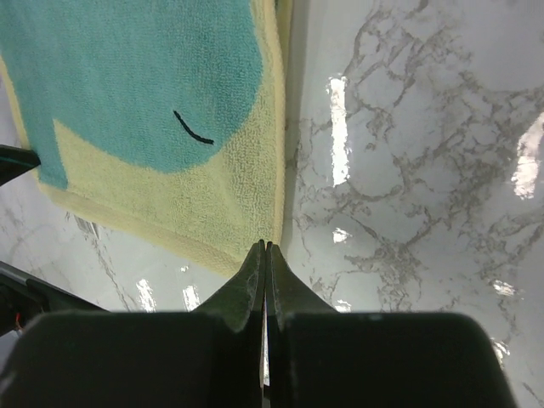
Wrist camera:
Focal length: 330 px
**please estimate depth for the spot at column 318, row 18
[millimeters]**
About 133 millimeters

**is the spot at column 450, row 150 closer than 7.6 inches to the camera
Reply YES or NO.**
YES

